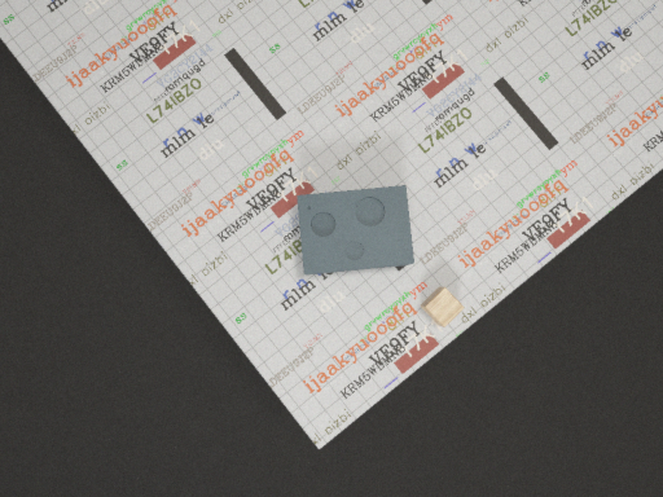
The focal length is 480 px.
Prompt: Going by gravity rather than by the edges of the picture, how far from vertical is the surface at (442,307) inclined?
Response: 90 deg

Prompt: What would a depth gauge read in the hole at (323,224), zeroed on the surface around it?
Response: 0.7 cm

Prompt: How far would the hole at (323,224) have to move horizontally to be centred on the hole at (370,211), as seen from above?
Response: 6.5 cm

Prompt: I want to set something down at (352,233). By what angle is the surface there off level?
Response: 0 deg

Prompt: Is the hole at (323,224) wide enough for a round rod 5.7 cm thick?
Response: No

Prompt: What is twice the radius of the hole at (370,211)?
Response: 4.0 cm

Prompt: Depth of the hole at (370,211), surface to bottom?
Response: 0.7 cm

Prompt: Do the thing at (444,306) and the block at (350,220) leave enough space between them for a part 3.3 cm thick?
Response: Yes

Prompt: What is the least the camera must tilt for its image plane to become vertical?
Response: 86 deg

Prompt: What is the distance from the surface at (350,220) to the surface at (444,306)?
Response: 17.8 cm

